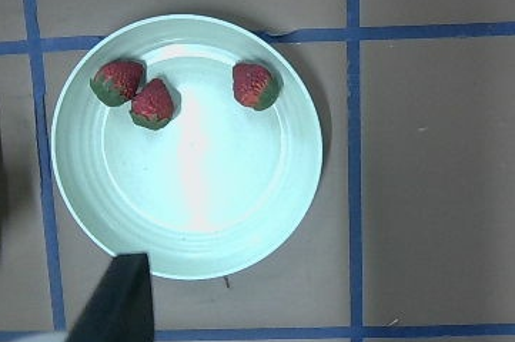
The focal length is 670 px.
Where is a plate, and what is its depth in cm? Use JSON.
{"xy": [207, 191], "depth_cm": 51.1}
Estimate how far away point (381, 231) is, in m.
0.517
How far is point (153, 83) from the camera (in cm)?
48.6
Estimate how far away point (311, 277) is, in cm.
52.5
